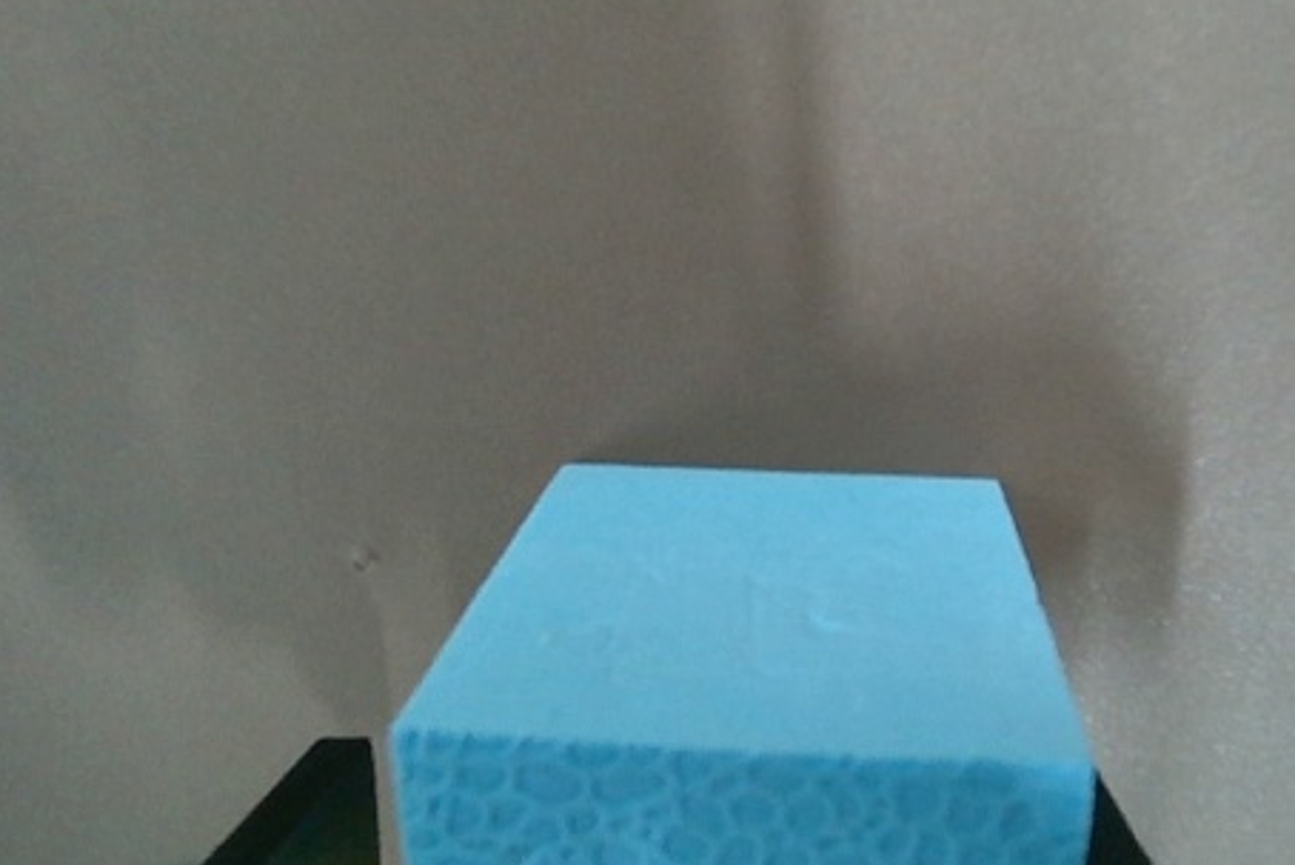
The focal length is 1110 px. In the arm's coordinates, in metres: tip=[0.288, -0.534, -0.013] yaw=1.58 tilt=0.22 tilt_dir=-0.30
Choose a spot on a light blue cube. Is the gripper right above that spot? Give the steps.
Light blue cube: pixel (748, 746)
Where the gripper would land: (701, 807)
Error right in the image ≈ 0.013 m
Error up in the image ≈ 0.052 m
Image right, in the arm's axes = (cos(yaw), sin(yaw)) = (cos(1.58), sin(1.58)) = (-0.009, 1.000)
Image up, in the arm's axes = (-sin(yaw), cos(yaw)) = (-1.000, -0.009)
Move = error right × image right + error up × image up = 0.013 × (-0.009, 1.000) + 0.052 × (-1.000, -0.009) = (-0.052, 0.013) m
Goal = tip + move = (0.288, -0.534) + (-0.052, 0.013) = (0.236, -0.521) m
Distance to move = √((-0.052)² + 0.013²) = 0.054 m
Lined up (within 0.02 m)? 0.054 ≥ 0.02, so no
